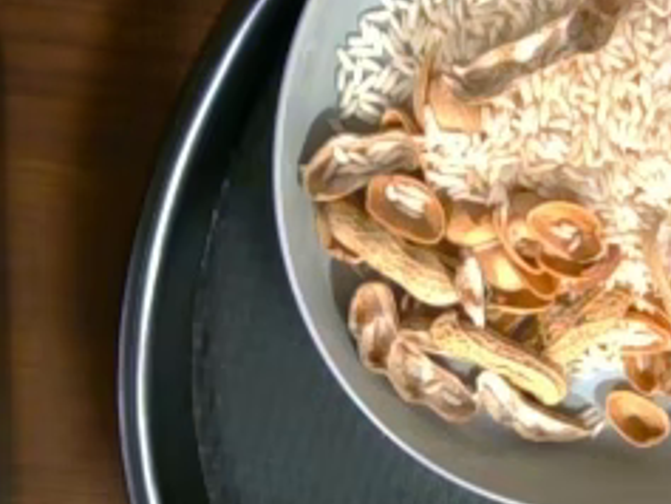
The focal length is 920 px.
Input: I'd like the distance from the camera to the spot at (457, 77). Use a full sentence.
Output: The spot at (457, 77) sits 210 millimeters from the camera.
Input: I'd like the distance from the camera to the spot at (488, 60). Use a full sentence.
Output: The spot at (488, 60) sits 208 millimeters from the camera.
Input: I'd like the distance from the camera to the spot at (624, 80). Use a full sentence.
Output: The spot at (624, 80) sits 208 millimeters from the camera.
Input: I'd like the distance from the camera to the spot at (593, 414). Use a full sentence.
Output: The spot at (593, 414) sits 241 millimeters from the camera.
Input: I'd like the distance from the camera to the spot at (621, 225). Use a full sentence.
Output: The spot at (621, 225) sits 213 millimeters from the camera.
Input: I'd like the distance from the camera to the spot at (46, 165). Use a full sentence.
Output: The spot at (46, 165) sits 222 millimeters from the camera.
